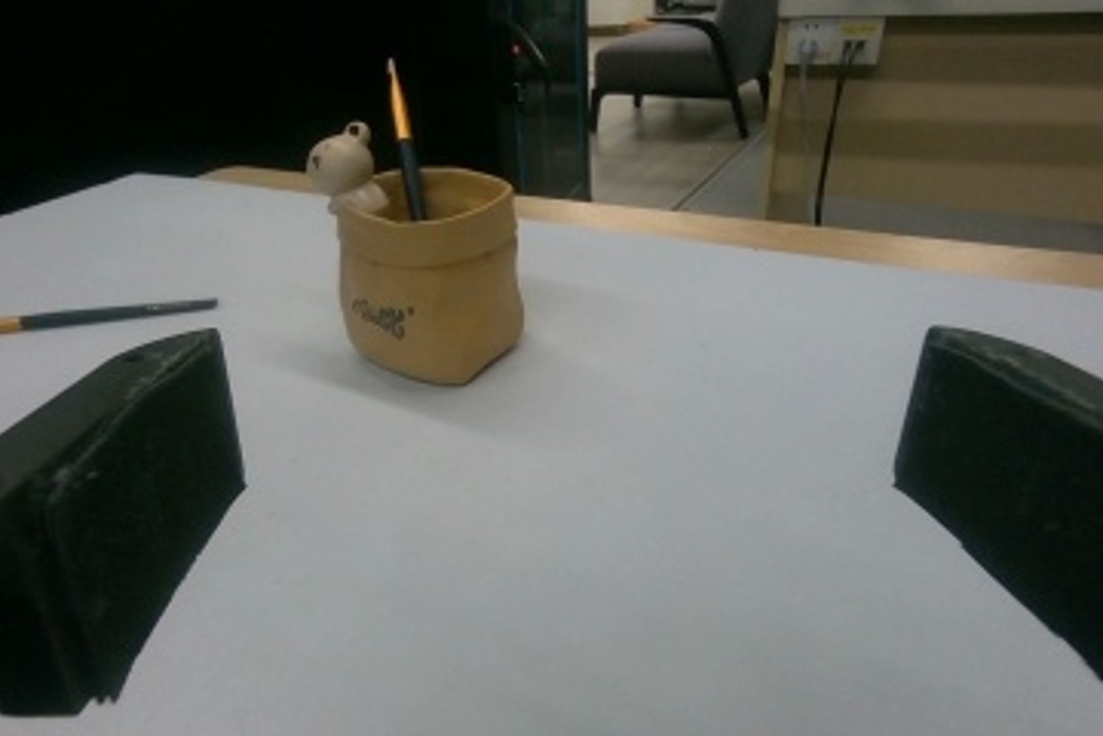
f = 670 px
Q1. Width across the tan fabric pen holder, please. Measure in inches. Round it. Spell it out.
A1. Three inches.

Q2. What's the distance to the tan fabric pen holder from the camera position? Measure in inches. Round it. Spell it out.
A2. Eleven inches.

